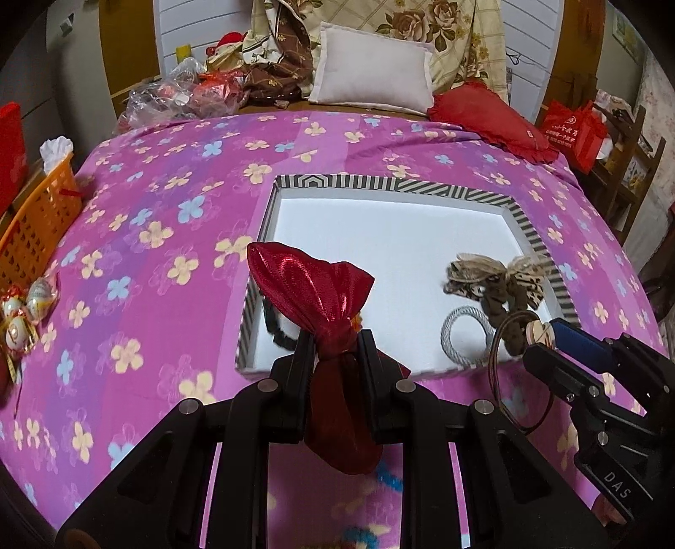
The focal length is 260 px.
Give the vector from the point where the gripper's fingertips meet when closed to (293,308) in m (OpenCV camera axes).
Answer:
(-0.018, -0.020, -0.017)

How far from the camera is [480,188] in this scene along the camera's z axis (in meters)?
0.377

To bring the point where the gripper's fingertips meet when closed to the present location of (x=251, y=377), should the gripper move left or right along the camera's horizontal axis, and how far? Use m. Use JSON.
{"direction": "left", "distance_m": 0.058}

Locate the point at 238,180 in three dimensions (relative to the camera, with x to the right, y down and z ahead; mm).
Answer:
(-133, -134, 330)

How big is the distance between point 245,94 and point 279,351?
2.675ft

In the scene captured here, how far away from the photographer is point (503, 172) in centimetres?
43.2

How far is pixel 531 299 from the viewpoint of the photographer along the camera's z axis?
0.233 metres

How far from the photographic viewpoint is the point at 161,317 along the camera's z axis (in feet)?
0.695

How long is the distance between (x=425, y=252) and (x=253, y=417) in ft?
0.825

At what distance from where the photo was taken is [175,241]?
0.270 metres

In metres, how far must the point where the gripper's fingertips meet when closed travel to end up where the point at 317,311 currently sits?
0.026

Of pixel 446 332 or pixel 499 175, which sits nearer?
pixel 446 332

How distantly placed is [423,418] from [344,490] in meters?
0.135

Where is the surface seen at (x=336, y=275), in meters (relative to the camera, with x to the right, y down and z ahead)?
(0.002, 0.000, 0.130)

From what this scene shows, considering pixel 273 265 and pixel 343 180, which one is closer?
pixel 273 265

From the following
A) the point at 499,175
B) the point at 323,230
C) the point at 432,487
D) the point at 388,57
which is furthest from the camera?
the point at 388,57

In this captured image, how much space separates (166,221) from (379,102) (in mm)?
712

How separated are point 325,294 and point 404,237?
0.192 m

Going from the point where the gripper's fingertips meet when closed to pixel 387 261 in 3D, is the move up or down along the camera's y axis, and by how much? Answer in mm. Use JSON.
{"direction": "up", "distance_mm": 50}

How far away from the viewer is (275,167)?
1.111 ft

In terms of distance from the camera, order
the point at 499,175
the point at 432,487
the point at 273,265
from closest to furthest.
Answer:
the point at 432,487, the point at 273,265, the point at 499,175

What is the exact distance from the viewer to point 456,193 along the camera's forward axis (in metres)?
0.305

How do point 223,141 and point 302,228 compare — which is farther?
point 223,141

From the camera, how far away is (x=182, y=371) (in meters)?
0.184

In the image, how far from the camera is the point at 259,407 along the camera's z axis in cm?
6.9

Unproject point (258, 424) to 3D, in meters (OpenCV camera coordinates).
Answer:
(-0.021, 0.041, 0.062)

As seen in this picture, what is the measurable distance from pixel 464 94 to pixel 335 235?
753 millimetres
